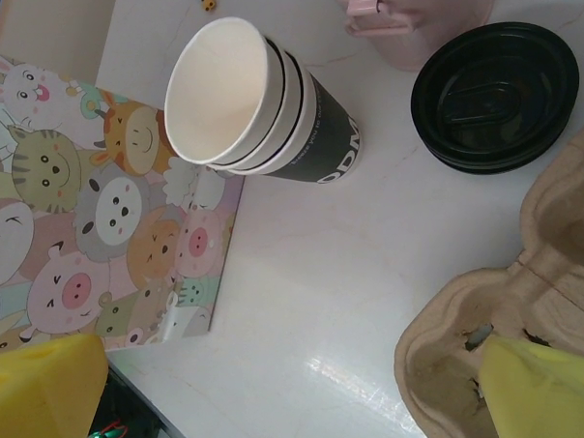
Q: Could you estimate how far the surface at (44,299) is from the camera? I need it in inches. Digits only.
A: 10
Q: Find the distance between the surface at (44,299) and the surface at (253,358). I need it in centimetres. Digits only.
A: 19
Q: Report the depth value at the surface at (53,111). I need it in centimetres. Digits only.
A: 24
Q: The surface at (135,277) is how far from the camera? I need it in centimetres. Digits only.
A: 31
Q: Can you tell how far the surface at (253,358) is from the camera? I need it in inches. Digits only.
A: 14
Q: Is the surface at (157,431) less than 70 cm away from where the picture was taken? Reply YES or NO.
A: YES
